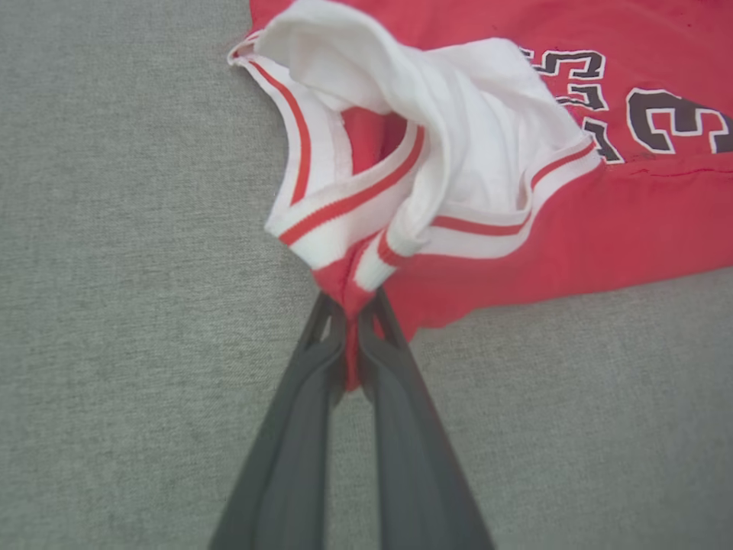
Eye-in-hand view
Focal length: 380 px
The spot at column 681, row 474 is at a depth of 16.9 centimeters.
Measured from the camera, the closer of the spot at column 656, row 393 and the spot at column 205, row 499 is the spot at column 205, row 499.
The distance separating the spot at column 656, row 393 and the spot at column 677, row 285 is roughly 5.8 centimeters.
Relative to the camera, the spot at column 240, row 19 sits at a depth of 21.4 centimeters.
